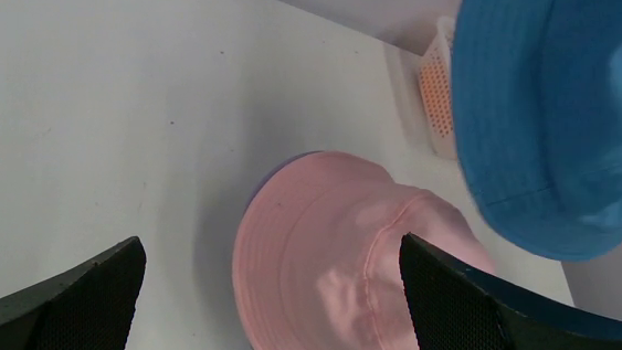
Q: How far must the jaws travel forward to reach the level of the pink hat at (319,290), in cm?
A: 6.4 cm
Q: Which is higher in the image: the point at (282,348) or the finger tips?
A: the finger tips
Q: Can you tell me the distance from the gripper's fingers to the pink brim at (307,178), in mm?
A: 247 mm
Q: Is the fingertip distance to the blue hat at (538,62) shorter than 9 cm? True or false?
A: false
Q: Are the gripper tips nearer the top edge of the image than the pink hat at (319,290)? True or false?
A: true
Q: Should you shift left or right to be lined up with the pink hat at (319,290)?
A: right
